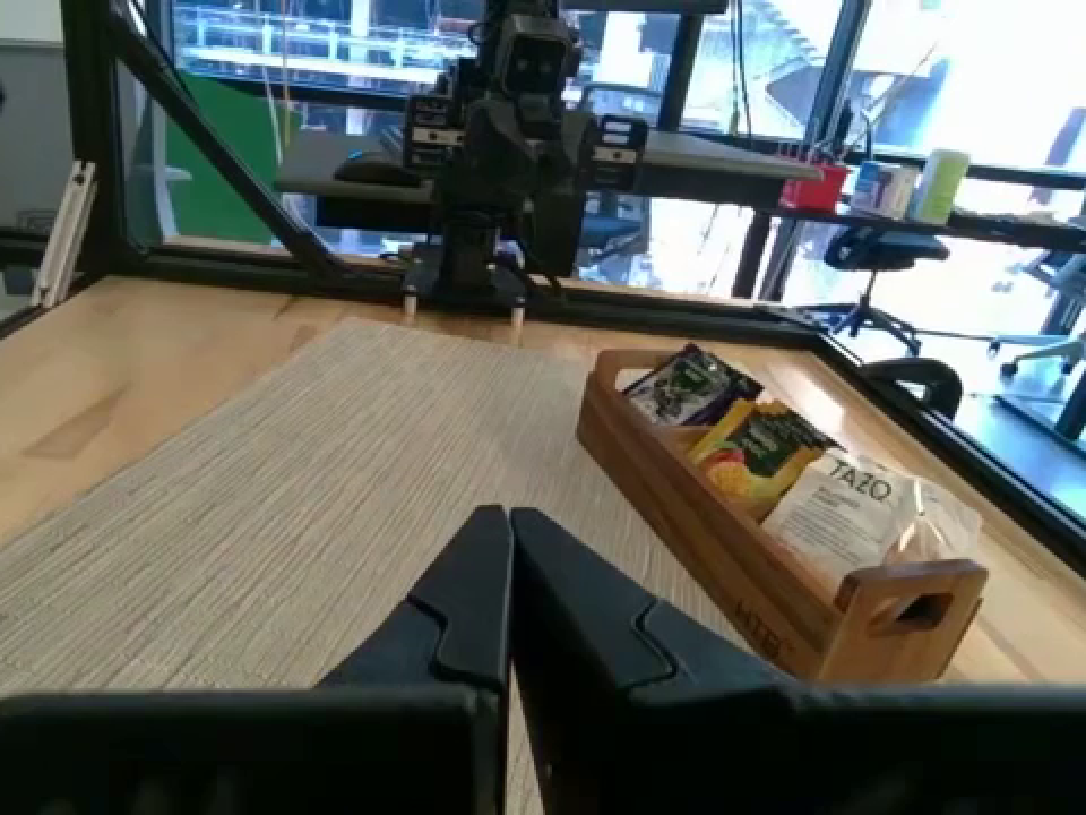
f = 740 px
If the robot kept only the right half of the image, would the tray seen at (869, 635) still be visible?
Answer:
Yes
Hit the white Tazo sachet seen at (865, 517) sideways toward the nearest side edge of the frame. Which way is that, left or right?
Answer:
Right
Someone directly behind the camera, looking where it looks, wants to face the white Tazo sachet seen at (865, 517). Should they turn left or right?
Answer:
Right
Which side edge, right or left, would the tray seen at (869, 635) leave the frame through if it took the shortest horizontal path out?
Answer:
Right
